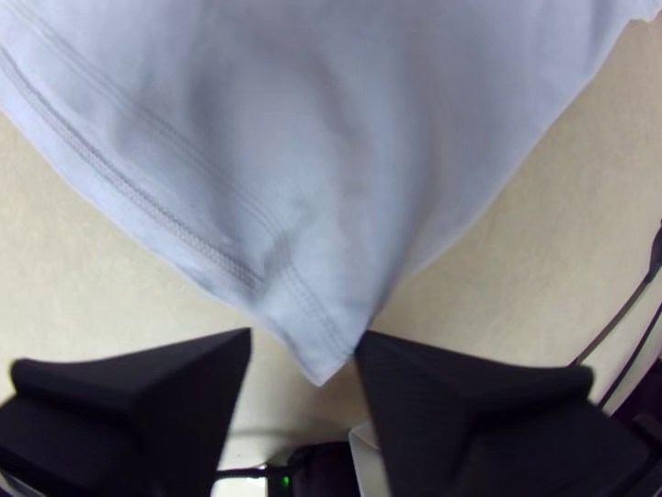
<question>How far off is the spot at [176, 182] from the spot at [142, 88], in centimeters? Round it. Number only.</question>
<answer>4</answer>
<question>What's the camera depth reading for the spot at [69, 344], in centimeters? Round it. Number only.</question>
<answer>12</answer>
<question>I want the one farther from the camera, the spot at [309, 83] or the spot at [203, 482].</question>
<answer>spot at [309, 83]</answer>
